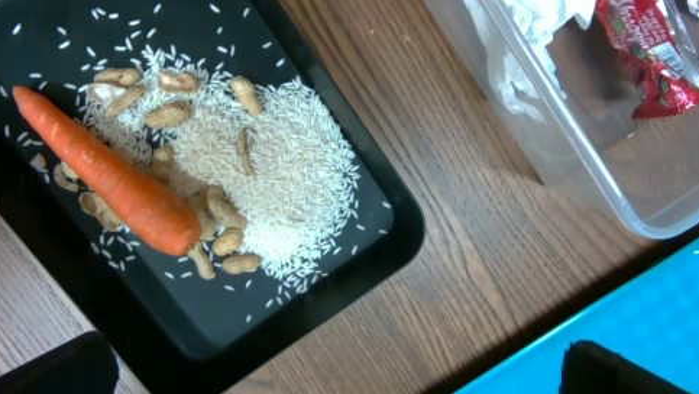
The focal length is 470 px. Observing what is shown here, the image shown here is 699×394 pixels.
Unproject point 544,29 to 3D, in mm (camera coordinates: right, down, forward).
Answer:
(107, -92, 258)

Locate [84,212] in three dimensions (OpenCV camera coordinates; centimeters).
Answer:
(-16.4, 0.9, 28.6)

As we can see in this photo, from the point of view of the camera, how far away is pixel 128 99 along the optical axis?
0.276 metres

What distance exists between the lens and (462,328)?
12.69 inches

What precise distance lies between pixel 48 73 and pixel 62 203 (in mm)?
78

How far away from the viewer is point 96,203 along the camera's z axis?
0.284 metres

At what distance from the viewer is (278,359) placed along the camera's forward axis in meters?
0.315

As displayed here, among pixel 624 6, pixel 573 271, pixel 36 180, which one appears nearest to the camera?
pixel 624 6

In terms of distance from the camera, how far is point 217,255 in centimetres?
29.7

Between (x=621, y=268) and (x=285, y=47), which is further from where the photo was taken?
(x=621, y=268)

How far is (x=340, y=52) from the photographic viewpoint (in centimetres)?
29.0

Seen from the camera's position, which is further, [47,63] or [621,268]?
[621,268]

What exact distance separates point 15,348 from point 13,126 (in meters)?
0.143

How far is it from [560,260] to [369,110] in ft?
0.542

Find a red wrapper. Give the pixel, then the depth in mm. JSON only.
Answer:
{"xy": [643, 32], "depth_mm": 253}

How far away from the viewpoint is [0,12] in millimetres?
268

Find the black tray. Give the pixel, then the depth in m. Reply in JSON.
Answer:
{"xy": [7, 47], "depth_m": 0.271}

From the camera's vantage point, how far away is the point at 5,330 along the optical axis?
0.297m

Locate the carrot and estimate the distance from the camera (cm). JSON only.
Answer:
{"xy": [109, 175], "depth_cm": 26.1}

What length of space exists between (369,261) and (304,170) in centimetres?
7.1
